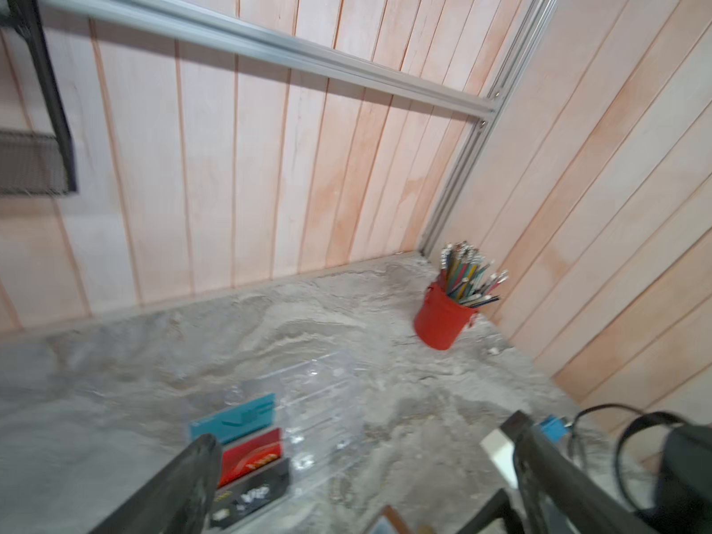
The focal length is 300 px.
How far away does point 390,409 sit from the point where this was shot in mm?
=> 469
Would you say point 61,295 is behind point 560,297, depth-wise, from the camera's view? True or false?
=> False
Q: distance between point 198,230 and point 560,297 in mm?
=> 745
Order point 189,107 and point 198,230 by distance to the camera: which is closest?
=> point 189,107
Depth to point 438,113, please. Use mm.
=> 649
